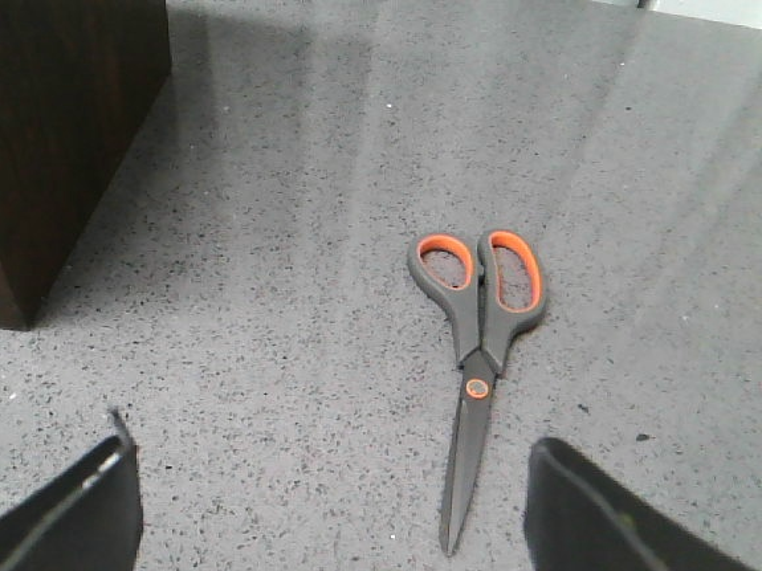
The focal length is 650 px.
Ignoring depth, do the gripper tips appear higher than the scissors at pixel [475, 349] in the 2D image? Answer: no
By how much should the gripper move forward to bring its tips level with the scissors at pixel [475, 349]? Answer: 19.9 cm
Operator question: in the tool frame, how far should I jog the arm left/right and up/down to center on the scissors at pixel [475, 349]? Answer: right by 6.9 cm, then down by 6.6 cm
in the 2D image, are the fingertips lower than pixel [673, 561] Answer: no
